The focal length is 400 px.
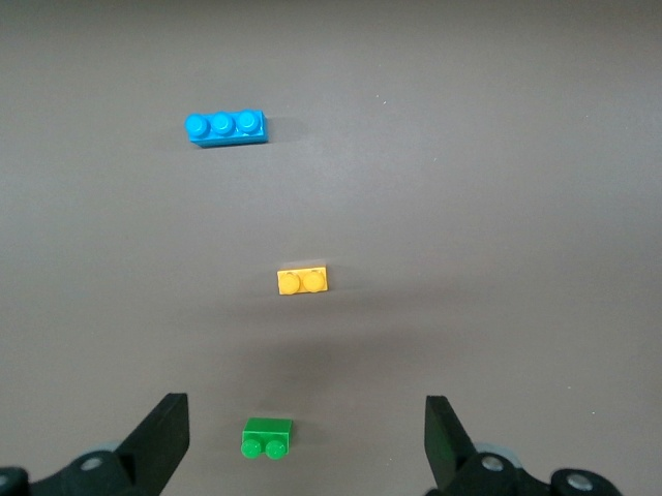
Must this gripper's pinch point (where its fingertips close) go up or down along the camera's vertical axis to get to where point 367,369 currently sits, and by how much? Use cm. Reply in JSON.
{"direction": "down", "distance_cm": 10.4}

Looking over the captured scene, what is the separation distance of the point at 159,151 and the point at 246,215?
0.143 m

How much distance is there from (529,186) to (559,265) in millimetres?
118

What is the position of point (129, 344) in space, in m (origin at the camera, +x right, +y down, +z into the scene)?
(-0.288, 0.130, 0.562)

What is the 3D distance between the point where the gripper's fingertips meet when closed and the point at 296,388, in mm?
429

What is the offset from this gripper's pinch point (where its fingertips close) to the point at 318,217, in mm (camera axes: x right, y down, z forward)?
(-12, -110, 381)

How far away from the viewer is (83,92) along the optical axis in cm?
52.5

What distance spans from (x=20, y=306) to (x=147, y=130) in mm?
305

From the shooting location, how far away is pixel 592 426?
0.580 metres

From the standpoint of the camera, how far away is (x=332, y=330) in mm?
562

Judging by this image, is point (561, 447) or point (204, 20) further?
point (561, 447)

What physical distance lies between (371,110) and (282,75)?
12.5cm

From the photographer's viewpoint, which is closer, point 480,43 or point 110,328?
point 480,43

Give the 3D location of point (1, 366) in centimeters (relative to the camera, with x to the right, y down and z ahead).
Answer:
(-47.1, 16.1, 56.4)

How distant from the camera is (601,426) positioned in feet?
1.902

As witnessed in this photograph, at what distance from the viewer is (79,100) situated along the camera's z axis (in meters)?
0.526

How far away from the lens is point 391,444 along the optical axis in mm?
580

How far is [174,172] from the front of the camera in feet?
1.762

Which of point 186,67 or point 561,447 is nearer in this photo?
point 186,67

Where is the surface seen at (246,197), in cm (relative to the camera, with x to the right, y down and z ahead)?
(-11.8, -7.4, 54.2)

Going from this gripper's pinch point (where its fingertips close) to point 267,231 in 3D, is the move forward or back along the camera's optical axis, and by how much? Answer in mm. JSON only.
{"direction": "forward", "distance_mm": 382}

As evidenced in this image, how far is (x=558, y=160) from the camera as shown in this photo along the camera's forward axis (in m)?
0.539

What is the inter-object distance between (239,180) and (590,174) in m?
0.476

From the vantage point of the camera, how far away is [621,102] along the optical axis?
53.2 cm

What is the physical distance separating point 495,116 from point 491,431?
1.462 ft
